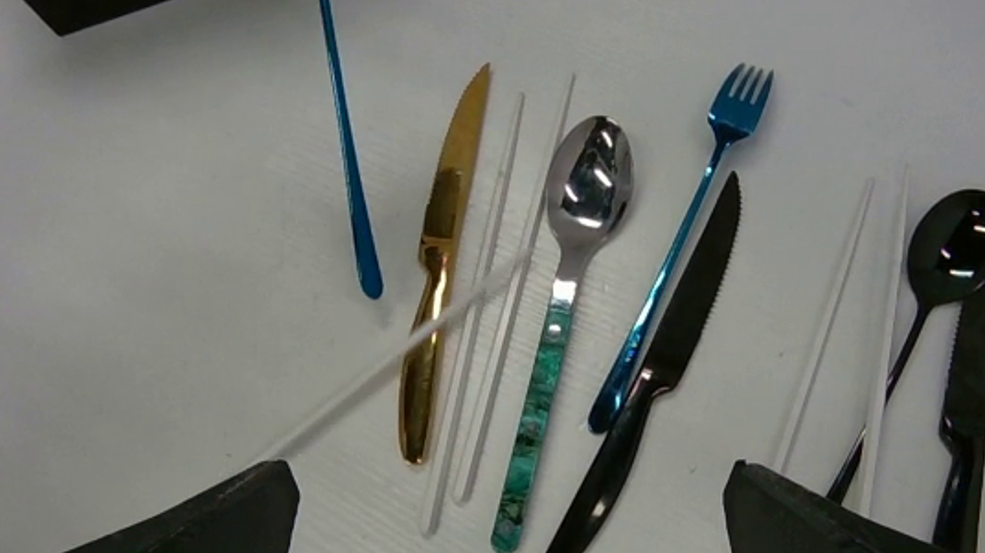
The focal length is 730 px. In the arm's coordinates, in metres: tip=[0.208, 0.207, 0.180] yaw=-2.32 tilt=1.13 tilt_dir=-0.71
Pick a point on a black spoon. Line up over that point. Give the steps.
Black spoon: pixel (949, 243)
Where the gripper would land: (543, 531)
Offset right in the picture ≈ 0.186 m
Offset up in the picture ≈ 0.125 m
Picture right, in the arm's axes = (cos(yaw), sin(yaw)) = (cos(-2.32), sin(-2.32)) = (-0.681, -0.732)
Picture up, in the arm's axes = (-sin(yaw), cos(yaw)) = (0.732, -0.681)
Move = offset right · picture right + offset up · picture up = 0.186 · (-0.681, -0.732) + 0.125 · (0.732, -0.681) = (-0.035, -0.221) m
Target = tip + move = (0.208, 0.207) + (-0.035, -0.221) = (0.173, -0.014) m
Distance to move = √((-0.035)² + (-0.221)²) = 0.224 m
Already lined up (within 0.02 m)? 0.224 ≥ 0.02, so no
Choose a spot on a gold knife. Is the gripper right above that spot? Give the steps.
Gold knife: pixel (460, 151)
Where the gripper would land: (543, 531)
Offset right in the picture ≈ -0.040 m
Offset up in the picture ≈ 0.192 m
Picture right, in the arm's axes = (cos(yaw), sin(yaw)) = (cos(-2.32), sin(-2.32)) = (-0.681, -0.732)
Picture up, in the arm's axes = (-sin(yaw), cos(yaw)) = (0.732, -0.681)
Move = offset right · picture right + offset up · picture up = -0.040 · (-0.681, -0.732) + 0.192 · (0.732, -0.681) = (0.168, -0.101) m
Target = tip + move = (0.208, 0.207) + (0.168, -0.101) = (0.376, 0.106) m
Distance to move = √(0.168² + (-0.101)²) = 0.196 m
Lined up (within 0.02 m)? 0.196 ≥ 0.02, so no
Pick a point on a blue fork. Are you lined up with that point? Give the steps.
Blue fork: pixel (741, 100)
Where the gripper would land: (543, 531)
Offset right in the picture ≈ 0.101 m
Offset up in the picture ≈ 0.206 m
Picture right, in the arm's axes = (cos(yaw), sin(yaw)) = (cos(-2.32), sin(-2.32)) = (-0.681, -0.732)
Picture up, in the arm's axes = (-sin(yaw), cos(yaw)) = (0.732, -0.681)
Move = offset right · picture right + offset up · picture up = 0.101 · (-0.681, -0.732) + 0.206 · (0.732, -0.681) = (0.082, -0.214) m
Target = tip + move = (0.208, 0.207) + (0.082, -0.214) = (0.290, -0.007) m
Distance to move = √(0.082² + (-0.214)²) = 0.229 m
Lined up (within 0.02 m)? 0.229 ≥ 0.02, so no
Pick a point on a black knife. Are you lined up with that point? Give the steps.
Black knife: pixel (680, 329)
Where the gripper would land: (543, 531)
Offset right in the picture ≈ 0.065 m
Offset up in the picture ≈ 0.092 m
Picture right, in the arm's axes = (cos(yaw), sin(yaw)) = (cos(-2.32), sin(-2.32)) = (-0.681, -0.732)
Picture up, in the arm's axes = (-sin(yaw), cos(yaw)) = (0.732, -0.681)
Move = offset right · picture right + offset up · picture up = 0.065 · (-0.681, -0.732) + 0.092 · (0.732, -0.681) = (0.023, -0.110) m
Target = tip + move = (0.208, 0.207) + (0.023, -0.110) = (0.231, 0.097) m
Distance to move = √(0.023² + (-0.110)²) = 0.112 m
Lined up (within 0.02 m)? 0.112 ≥ 0.02, so no
